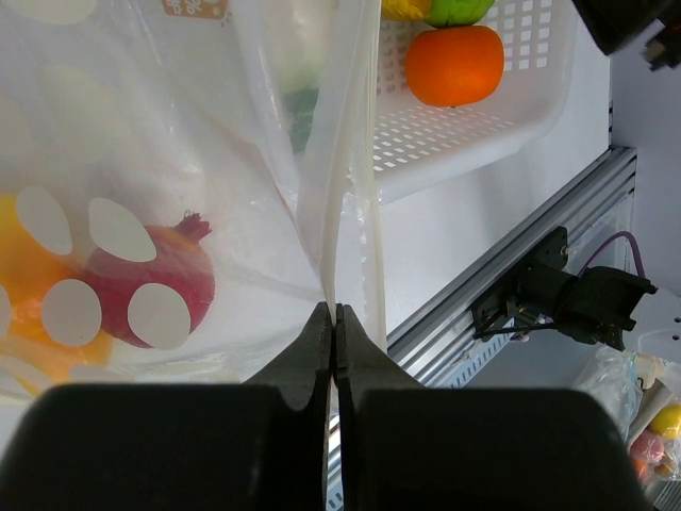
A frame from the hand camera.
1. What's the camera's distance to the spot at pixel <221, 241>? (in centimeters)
31.0 centimeters from the camera.
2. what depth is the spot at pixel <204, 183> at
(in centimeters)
It's 28.8 centimeters away.
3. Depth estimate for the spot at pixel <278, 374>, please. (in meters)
I'd say 0.082 meters.
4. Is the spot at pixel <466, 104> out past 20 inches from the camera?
No.
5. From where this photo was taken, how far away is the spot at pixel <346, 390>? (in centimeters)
Maybe 7.7 centimeters.
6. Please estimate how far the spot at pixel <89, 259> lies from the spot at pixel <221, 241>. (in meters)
Roughly 0.087 meters in a straight line.
